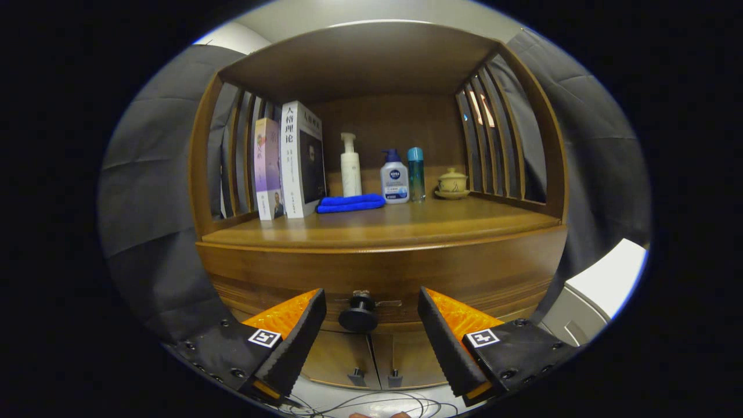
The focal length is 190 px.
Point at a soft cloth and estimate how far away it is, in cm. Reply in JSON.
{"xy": [370, 201], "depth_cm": 37.5}
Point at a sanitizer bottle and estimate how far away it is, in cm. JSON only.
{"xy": [393, 172], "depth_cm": 40.5}
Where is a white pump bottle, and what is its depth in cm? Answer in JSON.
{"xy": [349, 157], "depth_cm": 41.5}
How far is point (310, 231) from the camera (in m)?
0.24
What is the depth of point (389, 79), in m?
0.37
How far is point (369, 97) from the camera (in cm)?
46.9
